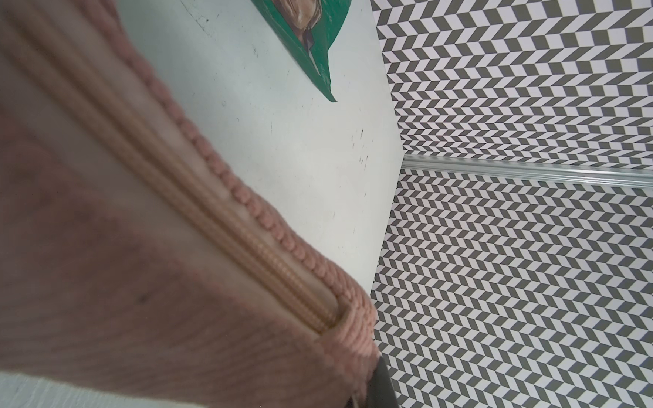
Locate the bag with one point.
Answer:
(102, 292)

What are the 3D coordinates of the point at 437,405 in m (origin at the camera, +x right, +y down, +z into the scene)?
(0.312, 0.529, 0.664)

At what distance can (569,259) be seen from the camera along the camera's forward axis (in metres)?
0.63

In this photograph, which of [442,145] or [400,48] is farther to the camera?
[442,145]

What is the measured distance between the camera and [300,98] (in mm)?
334

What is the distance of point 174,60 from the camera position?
18.4cm

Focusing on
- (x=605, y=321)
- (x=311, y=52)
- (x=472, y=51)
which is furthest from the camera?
(x=605, y=321)

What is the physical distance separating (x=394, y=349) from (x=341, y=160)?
1.956ft

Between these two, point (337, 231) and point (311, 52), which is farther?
point (337, 231)

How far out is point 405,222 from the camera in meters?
0.81

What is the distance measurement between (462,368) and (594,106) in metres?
0.66

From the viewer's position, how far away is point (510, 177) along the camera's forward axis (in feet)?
2.38

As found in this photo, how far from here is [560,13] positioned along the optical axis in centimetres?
38.6

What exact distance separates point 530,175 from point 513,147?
0.333 ft

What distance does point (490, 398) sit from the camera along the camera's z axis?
62.0cm

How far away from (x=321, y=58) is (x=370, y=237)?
468 mm

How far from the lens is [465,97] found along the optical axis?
1.883 ft

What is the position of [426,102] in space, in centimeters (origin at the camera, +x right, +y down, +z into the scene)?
(25.1, -23.7, 62.4)
